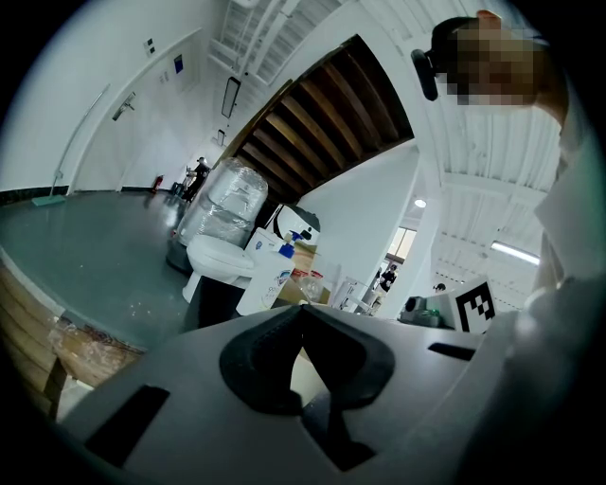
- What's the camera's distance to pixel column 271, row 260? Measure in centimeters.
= 27.2
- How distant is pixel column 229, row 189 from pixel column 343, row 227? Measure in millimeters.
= 1231
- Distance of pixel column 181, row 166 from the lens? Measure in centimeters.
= 276.1
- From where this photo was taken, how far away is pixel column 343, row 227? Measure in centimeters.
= 160.6
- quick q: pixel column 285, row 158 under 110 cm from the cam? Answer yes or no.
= No
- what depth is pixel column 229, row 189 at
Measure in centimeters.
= 109.0
